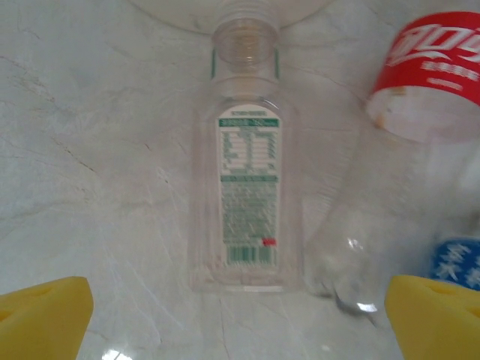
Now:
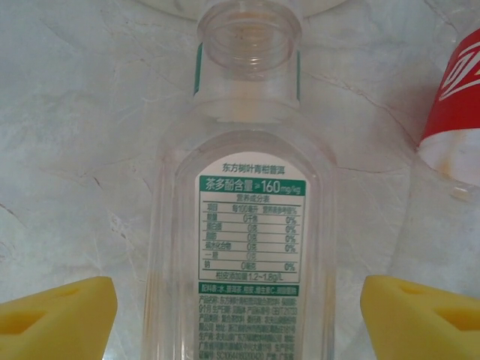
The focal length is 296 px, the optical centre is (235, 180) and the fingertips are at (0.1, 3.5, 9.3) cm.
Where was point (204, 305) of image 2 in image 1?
[224, 188]
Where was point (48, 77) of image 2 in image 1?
[111, 79]
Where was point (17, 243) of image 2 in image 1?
[96, 189]
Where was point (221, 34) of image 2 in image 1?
[227, 42]
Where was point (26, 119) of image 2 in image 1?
[98, 107]
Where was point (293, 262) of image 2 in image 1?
[273, 163]
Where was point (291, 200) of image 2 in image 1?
[270, 129]
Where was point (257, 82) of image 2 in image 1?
[251, 71]
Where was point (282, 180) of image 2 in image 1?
[264, 118]
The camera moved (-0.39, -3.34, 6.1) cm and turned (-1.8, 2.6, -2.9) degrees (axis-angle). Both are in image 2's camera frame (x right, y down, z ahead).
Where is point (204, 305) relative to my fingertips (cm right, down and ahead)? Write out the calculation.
Match in image 1: (224, 188)
Lens distortion: small
Without the rotation = (224, 188) rotated by (1.8, -2.6, 2.9) degrees = (210, 178)
Parallax in y = 178 − 305 = -127 px
Pixels from centre = 178 − 180 = -2 px
Depth = (focal length × move down − pixels from centre × move ahead) ÷ parallax = (296 × (-3.34) − (-2) × 6.1) ÷ (-127) = (-988.64 − (-12.2)) ÷ (-127) = -976.44 ÷ (-127) = 7.7 cm
Right of the camera = (x − centre x) × depth ÷ focal length = (204 − 235) × 7.7 ÷ 296 = -0.8 cm
Down from the camera = (y − centre y) × depth ÷ focal length = (305 − 180) × 7.7 ÷ 296 = 3.3 cm
Offset = (right, down, depth) − fingertips = (-0.8, 3.3, 7.7) − (0.1, 3.5, 9.3) = (-0.9, -0.2, -1.6) cm
Would closing now pinch that exact spot? yes
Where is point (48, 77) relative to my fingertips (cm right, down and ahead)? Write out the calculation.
Match in image 1: (111, 79)
Lens distortion: small
Without the rotation = (111, 79) rotated by (1.8, -2.6, 2.9) degrees = (99, 60)
Parallax in x = 99 − 48 = 51 px
Pixels from centre = 99 − 235 = -136 px
Depth = (focal length × move right − pixels from centre × move ahead) ÷ parallax = (296 × (-0.39) − (-136) × 6.1) ÷ 51 = (-115.44 − (-829.6)) ÷ 51 = 714.16 ÷ 51 = 14.0 cm
Right of the camera ≈ -9.0 cm
Down from the camera ≈ -5.0 cm
Offset = (right, down, depth) − fingertips = (-9.0, -5.0, 14.0) − (0.1, 3.5, 9.3) = (-9.1, -8.5, 4.7) cm
Would closing now pinch that exact spot? no
